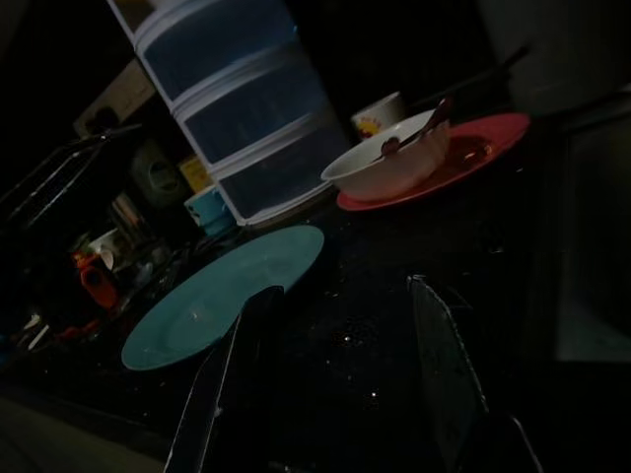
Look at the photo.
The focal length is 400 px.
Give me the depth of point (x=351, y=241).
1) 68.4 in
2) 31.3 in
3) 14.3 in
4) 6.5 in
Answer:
3)
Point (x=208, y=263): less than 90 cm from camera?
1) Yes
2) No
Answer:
1)
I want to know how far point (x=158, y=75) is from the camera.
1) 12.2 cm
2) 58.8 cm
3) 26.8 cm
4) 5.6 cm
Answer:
2)
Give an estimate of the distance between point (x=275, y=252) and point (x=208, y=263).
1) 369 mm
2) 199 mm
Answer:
2)
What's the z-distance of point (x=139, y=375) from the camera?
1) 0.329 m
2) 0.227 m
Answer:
1)
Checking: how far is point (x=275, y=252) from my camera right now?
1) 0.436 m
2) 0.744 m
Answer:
1)
